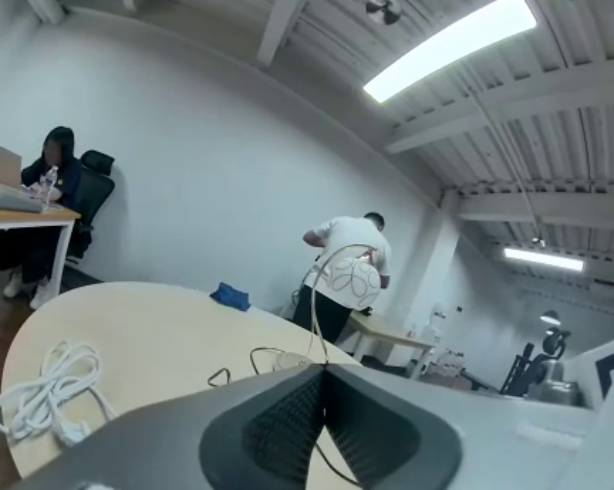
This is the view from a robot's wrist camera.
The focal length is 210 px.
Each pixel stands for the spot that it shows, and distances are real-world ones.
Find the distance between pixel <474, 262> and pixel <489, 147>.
approx 2.11 m
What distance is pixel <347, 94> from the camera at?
Looks like 1.81 m.
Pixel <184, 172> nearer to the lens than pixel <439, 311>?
yes
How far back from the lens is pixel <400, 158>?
2.10 m.
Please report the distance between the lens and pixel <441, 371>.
About 2.81 m from the camera.
